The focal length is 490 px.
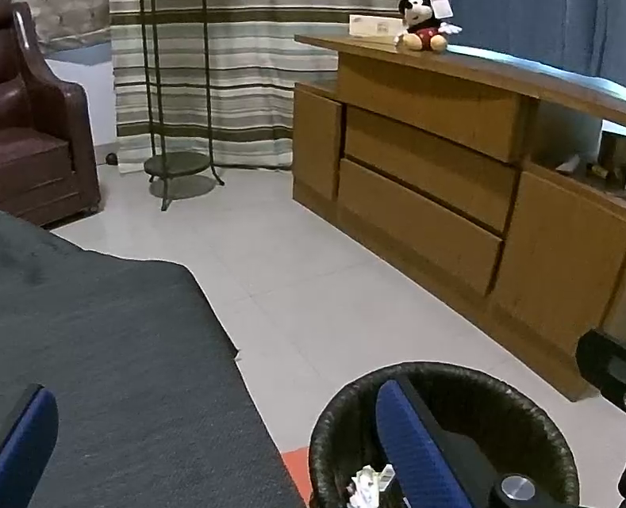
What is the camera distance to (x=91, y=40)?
77.54 inches

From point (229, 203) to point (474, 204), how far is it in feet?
3.433

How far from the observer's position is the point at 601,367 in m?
0.152

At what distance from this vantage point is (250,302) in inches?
53.94

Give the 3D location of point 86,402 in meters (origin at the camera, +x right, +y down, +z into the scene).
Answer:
(-0.134, 0.090, 0.261)

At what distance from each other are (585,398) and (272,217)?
4.110 feet

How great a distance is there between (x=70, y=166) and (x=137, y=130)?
1.813ft

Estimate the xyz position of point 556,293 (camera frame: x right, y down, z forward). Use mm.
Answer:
(584, 88, 1057)

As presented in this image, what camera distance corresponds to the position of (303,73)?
6.574 feet

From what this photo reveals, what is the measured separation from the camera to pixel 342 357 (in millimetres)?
1191

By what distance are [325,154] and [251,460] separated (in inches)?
59.95

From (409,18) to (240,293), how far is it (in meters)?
0.983

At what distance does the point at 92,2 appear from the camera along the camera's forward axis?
188.9 centimetres

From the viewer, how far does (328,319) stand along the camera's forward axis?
4.328ft

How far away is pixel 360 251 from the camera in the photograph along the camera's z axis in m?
1.649

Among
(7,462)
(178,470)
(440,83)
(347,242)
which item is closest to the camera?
(7,462)

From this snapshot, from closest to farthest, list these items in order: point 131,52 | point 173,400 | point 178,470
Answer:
point 178,470
point 173,400
point 131,52

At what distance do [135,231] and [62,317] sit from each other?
1.457 m

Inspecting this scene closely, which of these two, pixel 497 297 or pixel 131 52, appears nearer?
pixel 497 297

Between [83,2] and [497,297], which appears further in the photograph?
[83,2]

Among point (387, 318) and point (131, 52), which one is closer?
point (387, 318)

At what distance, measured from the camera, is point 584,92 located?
0.976 metres

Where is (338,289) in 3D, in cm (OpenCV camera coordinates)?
(7.6, 10.5, 144.7)
